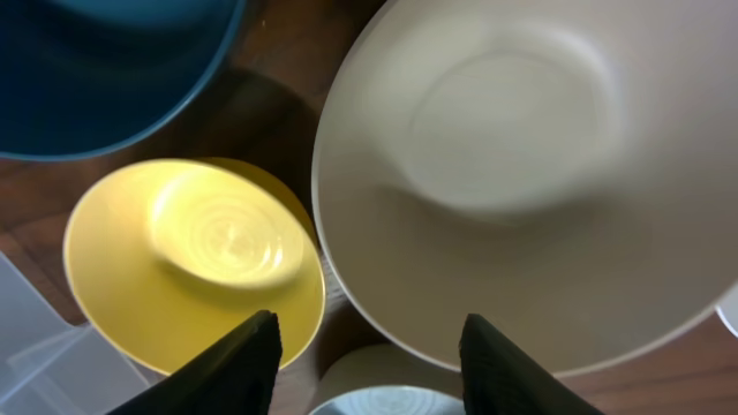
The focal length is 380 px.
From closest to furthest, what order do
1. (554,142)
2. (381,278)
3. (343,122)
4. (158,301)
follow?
(343,122), (381,278), (554,142), (158,301)

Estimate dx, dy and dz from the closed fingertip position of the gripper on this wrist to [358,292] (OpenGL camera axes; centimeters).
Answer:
(-0.3, 0.0, -5.6)

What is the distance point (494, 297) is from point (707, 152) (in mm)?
108

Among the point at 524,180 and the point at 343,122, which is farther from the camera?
the point at 524,180

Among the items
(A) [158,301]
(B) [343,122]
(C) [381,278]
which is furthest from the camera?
(A) [158,301]

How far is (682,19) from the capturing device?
155mm

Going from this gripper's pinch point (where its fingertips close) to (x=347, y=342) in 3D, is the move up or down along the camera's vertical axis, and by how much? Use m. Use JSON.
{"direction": "down", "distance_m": 0.052}

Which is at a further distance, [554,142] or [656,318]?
[554,142]

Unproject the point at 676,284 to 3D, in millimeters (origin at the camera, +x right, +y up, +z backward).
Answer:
(129, -33, -154)

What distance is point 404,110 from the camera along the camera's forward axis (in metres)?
0.185

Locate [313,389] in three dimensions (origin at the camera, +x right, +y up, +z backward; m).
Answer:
(-0.036, -0.125, -0.254)

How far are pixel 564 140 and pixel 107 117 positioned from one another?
21.0 centimetres

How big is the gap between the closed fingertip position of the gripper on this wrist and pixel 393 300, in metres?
0.073

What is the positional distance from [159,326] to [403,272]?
137mm

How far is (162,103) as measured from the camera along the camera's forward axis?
0.500ft

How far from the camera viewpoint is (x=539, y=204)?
7.92 inches

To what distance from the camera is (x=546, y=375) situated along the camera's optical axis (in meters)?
0.063

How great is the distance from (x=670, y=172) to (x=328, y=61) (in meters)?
0.164

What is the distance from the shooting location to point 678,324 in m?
0.148

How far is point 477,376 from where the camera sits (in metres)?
0.081

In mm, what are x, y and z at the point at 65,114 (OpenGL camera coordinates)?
(-123, 37, -152)

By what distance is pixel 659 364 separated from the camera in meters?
0.239

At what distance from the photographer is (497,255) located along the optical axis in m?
0.209

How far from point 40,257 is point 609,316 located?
307 mm

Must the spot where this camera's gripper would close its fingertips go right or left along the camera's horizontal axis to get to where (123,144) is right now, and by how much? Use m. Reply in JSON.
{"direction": "left", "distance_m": 0.083}

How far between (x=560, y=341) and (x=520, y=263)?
0.047 metres
